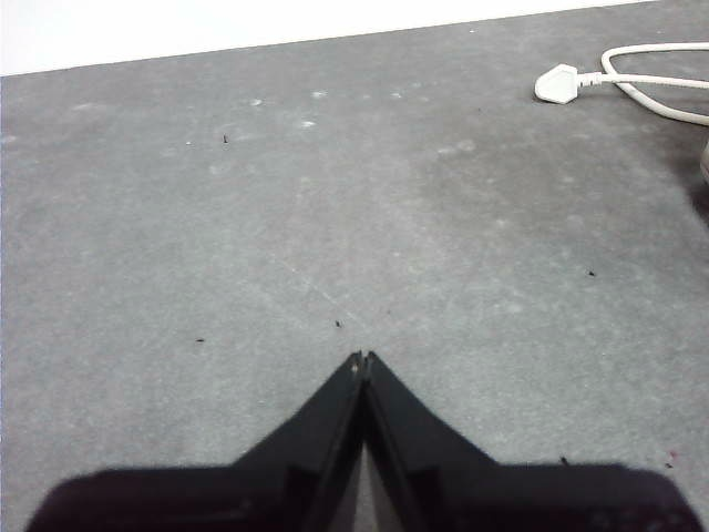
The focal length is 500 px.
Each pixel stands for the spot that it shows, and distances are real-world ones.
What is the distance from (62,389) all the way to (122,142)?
29.0 cm

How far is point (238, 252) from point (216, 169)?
120 millimetres

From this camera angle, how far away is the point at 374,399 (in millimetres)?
102

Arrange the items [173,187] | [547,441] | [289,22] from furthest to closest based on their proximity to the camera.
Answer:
[289,22], [173,187], [547,441]

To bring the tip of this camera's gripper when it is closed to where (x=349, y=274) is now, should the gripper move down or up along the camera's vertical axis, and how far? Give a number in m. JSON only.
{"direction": "up", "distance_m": 0.025}

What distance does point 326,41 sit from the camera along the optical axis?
2.215 feet

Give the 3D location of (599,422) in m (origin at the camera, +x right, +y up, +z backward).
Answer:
(0.102, -0.067, -0.217)

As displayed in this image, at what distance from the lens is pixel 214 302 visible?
0.965 feet

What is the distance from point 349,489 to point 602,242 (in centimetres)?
26.4

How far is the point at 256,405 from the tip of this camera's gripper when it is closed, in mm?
130

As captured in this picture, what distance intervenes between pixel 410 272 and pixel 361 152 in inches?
6.29

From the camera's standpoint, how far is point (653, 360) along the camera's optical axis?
0.788 ft

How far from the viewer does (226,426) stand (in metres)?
0.230

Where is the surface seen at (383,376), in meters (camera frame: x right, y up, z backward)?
(0.005, -0.025, -0.114)

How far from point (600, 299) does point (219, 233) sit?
24.3 cm

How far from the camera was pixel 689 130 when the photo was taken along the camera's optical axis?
16.25 inches

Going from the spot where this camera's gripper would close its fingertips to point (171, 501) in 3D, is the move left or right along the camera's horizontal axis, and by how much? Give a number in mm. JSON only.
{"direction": "left", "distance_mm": 21}

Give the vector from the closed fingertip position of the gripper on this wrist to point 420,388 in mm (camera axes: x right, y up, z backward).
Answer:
(26, -28, -114)

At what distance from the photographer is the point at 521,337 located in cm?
25.7

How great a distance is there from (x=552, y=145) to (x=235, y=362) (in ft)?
0.997

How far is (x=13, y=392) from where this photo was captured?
0.833 ft

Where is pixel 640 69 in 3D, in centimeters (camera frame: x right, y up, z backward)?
(29.0, 20.7, -52.8)

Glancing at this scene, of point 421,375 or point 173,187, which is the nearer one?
point 421,375

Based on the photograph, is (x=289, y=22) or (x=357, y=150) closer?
(x=357, y=150)

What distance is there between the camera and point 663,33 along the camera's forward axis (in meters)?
0.605

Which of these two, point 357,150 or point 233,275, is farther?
point 357,150

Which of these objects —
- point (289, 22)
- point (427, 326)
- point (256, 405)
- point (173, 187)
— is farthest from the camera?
point (289, 22)
